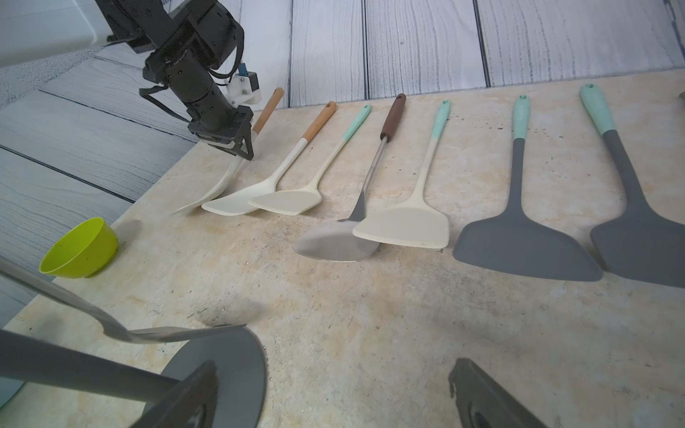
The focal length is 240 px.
what's the side-to-side gap from the fingers to the wood-handled spatula located at x=226, y=177
Round it.
=> 0.22 m to the left
Quick one: depth of the wood-handled spatula located at x=226, y=177? Round it.
=> 0.46 m
